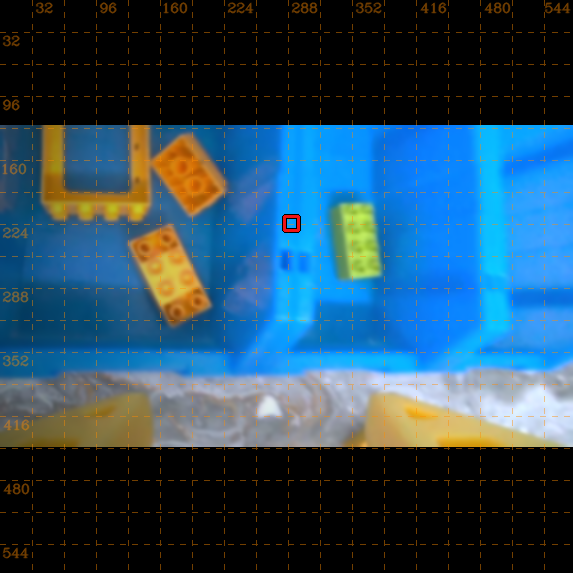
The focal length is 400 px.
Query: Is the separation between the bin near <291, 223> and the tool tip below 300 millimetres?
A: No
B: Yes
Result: B
